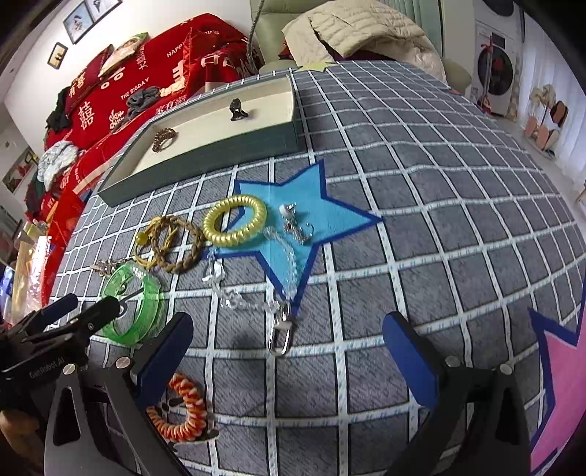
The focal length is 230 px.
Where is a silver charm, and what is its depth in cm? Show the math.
Pixel: (288, 210)
Endpoints: (280, 205), (307, 240)
Size in the image = √((307 - 280)² + (240 - 205)²) = 44 px
Real size ≈ 3.2 cm
Depth = focal length × real size / size in the image = 230 × 3.2 / 44 = 16.7 cm
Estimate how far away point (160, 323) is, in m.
0.147
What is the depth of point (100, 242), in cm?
22.7
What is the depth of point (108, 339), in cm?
14.7
